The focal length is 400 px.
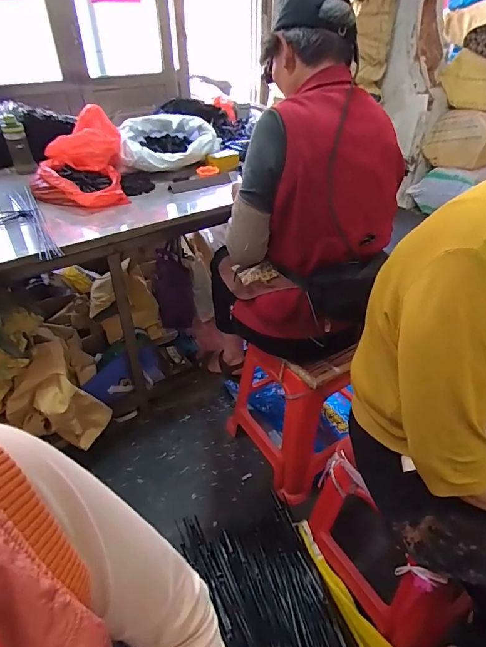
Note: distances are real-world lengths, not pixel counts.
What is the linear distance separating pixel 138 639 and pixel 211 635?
83 mm

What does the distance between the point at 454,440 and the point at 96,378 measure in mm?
1114

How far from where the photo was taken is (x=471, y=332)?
469mm

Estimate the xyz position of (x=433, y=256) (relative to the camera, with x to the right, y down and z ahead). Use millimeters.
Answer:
(232, -81, 491)

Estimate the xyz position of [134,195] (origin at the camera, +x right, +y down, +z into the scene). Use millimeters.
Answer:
(-336, -398, 1249)

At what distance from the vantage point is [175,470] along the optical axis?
52.50 inches

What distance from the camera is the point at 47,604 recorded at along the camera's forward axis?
0.646 ft

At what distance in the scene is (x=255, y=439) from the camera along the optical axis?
1.291 meters

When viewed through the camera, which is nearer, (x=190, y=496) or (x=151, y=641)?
(x=151, y=641)

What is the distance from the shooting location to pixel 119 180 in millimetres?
1249

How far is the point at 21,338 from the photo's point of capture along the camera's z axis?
117.9 centimetres

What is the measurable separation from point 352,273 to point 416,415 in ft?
1.274

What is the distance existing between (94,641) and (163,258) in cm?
147.0

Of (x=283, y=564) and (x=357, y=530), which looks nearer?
(x=283, y=564)

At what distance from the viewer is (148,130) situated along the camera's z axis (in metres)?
1.449

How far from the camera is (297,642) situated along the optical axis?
2.966ft

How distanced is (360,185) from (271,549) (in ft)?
3.079

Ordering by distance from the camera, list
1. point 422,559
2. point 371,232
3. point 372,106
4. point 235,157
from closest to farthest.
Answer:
1. point 422,559
2. point 372,106
3. point 371,232
4. point 235,157

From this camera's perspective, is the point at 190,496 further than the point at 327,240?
Yes

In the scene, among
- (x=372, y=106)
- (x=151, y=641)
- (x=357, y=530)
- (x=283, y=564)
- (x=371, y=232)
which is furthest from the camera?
(x=357, y=530)

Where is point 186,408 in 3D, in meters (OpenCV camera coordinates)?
(-0.213, 0.323, 1.525)

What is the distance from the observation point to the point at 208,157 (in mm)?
1438

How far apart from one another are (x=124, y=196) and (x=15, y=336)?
52.4cm
